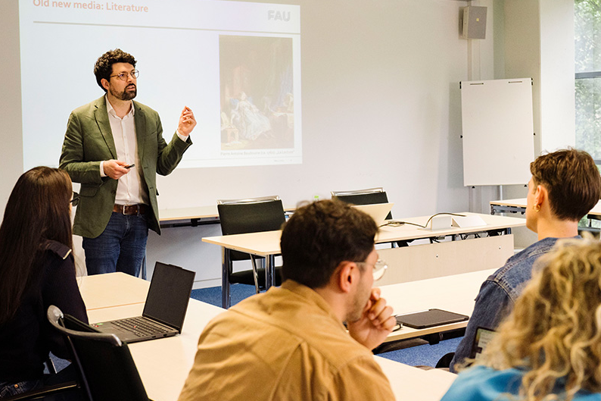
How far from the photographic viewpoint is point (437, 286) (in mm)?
3391

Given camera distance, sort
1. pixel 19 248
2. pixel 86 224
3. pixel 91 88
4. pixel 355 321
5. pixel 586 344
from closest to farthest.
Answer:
pixel 586 344 → pixel 355 321 → pixel 19 248 → pixel 86 224 → pixel 91 88

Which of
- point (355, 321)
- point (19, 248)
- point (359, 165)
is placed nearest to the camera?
point (355, 321)

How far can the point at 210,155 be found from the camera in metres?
6.91

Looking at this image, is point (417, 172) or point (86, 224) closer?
point (86, 224)

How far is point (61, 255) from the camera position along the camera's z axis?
2.46 metres

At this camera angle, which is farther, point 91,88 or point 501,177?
point 501,177

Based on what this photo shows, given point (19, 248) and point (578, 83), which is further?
point (578, 83)

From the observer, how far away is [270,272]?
15.2 feet

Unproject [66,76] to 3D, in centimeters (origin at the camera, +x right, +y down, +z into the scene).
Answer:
(-189, -100, 621)

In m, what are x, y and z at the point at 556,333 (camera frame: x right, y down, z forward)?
(0.32, 0.17, 0.94)

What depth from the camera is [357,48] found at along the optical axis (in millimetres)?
7612

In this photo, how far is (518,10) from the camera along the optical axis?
817 cm

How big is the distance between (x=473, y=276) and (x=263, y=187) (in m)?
3.80

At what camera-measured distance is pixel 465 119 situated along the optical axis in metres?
8.08

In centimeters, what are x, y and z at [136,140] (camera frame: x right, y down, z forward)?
(-93, -34, 436)

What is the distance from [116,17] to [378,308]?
17.2 ft

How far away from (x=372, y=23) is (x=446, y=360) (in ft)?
17.9

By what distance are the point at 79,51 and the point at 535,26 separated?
4.69 meters

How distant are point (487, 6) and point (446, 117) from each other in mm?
1337

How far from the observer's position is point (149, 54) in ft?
21.5

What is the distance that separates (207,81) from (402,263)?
3.48 m

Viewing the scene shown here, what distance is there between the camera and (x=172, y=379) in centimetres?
220
